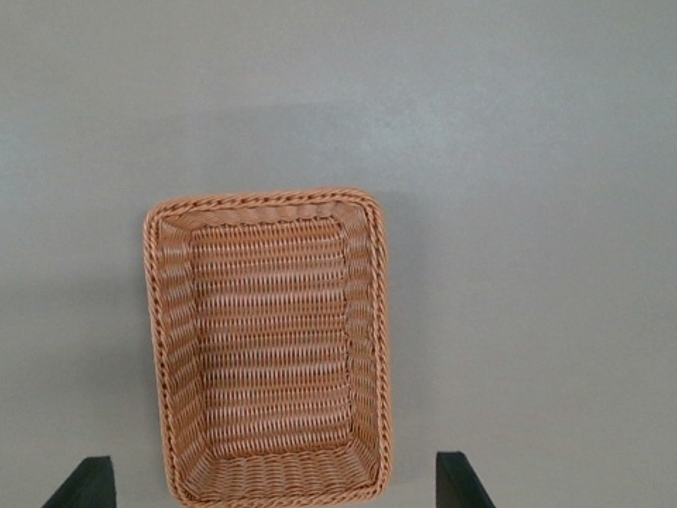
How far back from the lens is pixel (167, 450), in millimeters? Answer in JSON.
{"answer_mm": 567}
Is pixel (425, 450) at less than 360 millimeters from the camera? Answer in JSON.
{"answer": false}
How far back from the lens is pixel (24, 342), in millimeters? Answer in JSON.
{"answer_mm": 605}
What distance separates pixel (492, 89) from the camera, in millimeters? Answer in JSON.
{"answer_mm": 601}
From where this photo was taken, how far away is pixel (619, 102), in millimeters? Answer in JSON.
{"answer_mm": 610}
